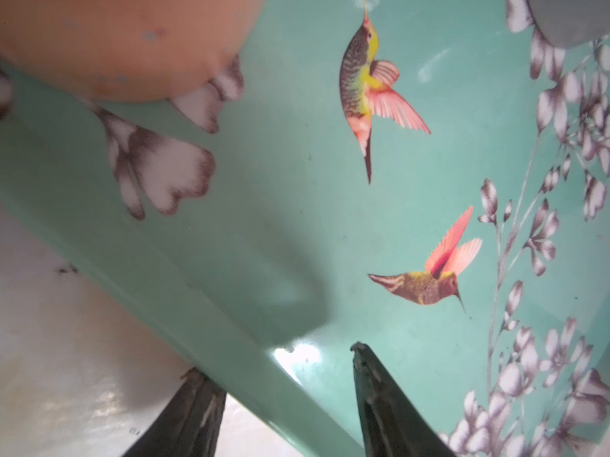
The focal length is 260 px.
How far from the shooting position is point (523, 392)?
0.189 metres

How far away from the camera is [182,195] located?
0.267 feet

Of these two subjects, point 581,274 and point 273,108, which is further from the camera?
point 581,274

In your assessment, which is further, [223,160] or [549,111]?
[549,111]

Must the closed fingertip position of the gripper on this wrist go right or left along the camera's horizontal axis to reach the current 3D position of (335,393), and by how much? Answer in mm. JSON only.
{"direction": "right", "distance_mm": 21}

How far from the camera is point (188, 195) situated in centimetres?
8.2

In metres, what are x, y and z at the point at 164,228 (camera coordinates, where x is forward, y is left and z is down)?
(0.081, 0.047, 0.000)

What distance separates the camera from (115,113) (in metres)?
0.070

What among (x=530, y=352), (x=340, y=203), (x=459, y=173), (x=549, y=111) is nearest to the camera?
(x=340, y=203)

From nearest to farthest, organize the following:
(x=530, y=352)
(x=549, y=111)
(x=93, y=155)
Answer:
1. (x=93, y=155)
2. (x=549, y=111)
3. (x=530, y=352)

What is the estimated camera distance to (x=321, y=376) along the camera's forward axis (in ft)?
0.382

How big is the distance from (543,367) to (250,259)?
0.226m

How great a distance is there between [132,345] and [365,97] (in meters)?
0.119

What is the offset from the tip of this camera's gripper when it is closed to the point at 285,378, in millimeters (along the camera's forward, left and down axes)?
(12, 1, 11)

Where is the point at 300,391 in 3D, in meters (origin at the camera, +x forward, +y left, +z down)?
(0.112, 0.002, 0.065)

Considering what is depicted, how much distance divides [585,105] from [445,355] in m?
0.168

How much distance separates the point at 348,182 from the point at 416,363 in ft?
0.325

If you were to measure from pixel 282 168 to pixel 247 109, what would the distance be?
0.022 meters

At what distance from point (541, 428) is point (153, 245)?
29.0 cm

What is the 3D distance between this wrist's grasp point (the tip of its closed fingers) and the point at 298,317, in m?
0.018

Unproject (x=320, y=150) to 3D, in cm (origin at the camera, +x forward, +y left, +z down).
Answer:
(9.7, -0.6, -2.8)

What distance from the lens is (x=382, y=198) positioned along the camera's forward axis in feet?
0.370

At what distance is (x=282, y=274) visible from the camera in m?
0.100

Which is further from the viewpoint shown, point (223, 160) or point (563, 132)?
point (563, 132)

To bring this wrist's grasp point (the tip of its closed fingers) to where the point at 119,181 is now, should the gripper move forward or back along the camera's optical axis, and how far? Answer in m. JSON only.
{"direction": "back", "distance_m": 0.022}

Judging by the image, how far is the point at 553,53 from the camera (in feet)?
0.477

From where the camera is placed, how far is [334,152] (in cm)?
10.0
